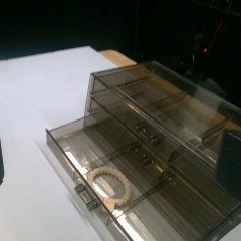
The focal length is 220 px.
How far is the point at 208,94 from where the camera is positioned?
33.0cm

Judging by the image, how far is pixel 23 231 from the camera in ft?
0.718

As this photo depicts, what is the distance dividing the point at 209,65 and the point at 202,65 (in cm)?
4.9

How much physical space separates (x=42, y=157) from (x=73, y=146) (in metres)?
0.050

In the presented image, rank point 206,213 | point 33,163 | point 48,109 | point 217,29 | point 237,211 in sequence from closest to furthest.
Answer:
point 237,211 → point 206,213 → point 33,163 → point 48,109 → point 217,29

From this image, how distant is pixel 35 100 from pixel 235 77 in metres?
1.581

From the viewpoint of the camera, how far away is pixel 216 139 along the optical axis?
316mm

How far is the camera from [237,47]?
5.179ft

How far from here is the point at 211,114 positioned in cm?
32.7

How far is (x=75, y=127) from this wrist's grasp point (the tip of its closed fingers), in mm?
230

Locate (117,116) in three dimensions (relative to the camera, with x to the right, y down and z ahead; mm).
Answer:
(-5, -5, 291)

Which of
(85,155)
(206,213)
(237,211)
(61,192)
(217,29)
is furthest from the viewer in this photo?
(217,29)

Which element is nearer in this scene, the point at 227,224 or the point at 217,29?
the point at 227,224

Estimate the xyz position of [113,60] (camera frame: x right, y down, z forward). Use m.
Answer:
(-0.025, -0.178, 0.654)

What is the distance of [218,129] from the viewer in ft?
1.030

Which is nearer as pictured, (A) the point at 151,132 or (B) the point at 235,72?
(A) the point at 151,132

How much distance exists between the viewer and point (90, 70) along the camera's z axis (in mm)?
539

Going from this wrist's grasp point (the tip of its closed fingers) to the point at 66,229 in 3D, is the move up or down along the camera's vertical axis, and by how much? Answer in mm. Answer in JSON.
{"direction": "down", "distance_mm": 114}

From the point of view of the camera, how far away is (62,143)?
0.324 meters

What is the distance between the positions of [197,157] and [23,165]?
8.45 inches

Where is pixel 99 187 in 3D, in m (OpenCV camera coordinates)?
(-0.028, 0.087, 0.283)

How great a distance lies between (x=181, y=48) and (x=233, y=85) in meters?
0.444

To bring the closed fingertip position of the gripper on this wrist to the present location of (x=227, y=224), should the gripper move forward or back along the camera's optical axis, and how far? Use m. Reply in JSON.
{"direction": "forward", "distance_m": 0.106}

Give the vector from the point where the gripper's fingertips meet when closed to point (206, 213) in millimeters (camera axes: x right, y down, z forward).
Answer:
(94, 86, 121)

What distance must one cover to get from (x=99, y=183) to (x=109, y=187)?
1.3 centimetres

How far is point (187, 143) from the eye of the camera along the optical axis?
0.753 feet

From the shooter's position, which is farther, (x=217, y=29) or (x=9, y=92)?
(x=217, y=29)
